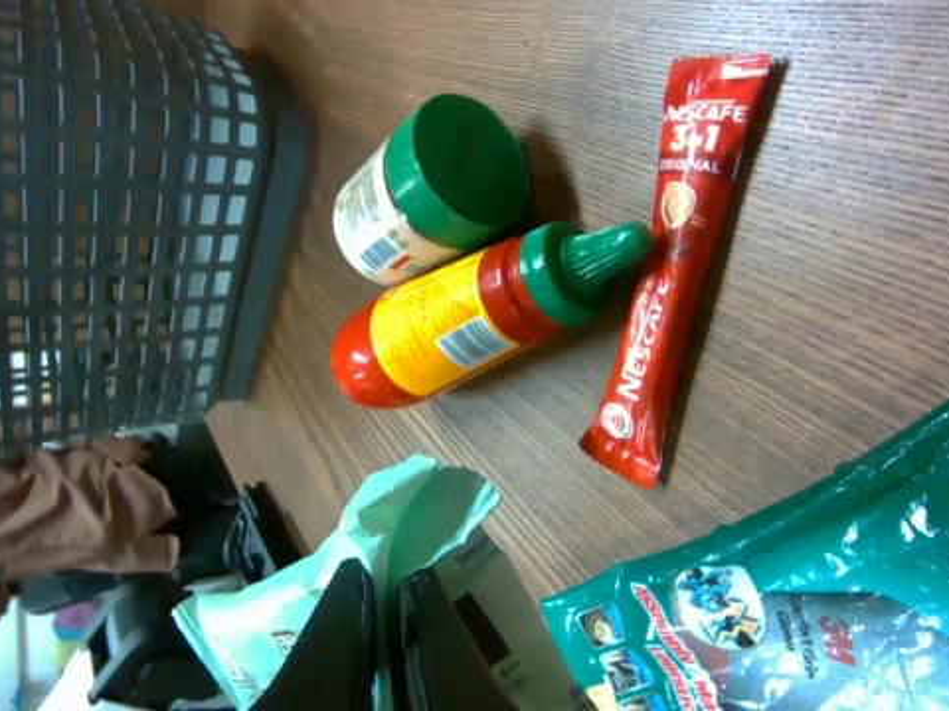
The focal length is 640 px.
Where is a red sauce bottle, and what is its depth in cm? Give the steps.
Pixel: (493, 305)
Edges: (469, 255), (514, 352)
Apparent size = √((514 - 469)² + (352 - 255)²) = 107 px
Actual size ≈ 4.6 cm
Distance from the camera = focal length · actual size / apparent size = 640 · 4.6 / 107 = 27.5 cm
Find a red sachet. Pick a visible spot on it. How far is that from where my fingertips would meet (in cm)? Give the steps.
Where the fingertips would meet: pixel (385, 590), depth ≈ 9.5 cm
Red sachet: pixel (716, 81), depth ≈ 21.3 cm
Ahead = object depth - fingertip depth = 21.3 - 9.5 = 11.8 cm
Right of the fingertips ≈ 11.1 cm
Down from the fingertips ≈ -12.6 cm
Total distance = √(ahead² + right² + down²) = √(11.8² + 11.1² + (-12.6)²) = 20.5 cm
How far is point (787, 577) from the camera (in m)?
0.192
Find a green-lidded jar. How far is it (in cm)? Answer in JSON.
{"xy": [435, 196], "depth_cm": 27.1}
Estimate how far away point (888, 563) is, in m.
0.169
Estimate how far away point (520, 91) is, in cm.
30.5
